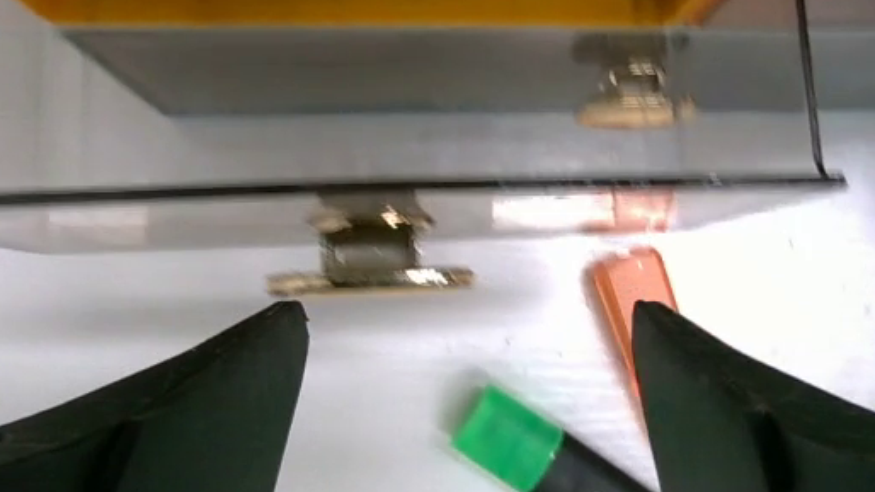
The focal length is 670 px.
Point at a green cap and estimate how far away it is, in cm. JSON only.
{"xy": [506, 438], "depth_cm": 23.1}
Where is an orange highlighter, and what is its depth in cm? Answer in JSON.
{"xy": [630, 276], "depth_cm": 24.5}
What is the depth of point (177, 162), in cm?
24.4
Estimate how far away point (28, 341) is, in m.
0.23
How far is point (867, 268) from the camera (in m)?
0.27
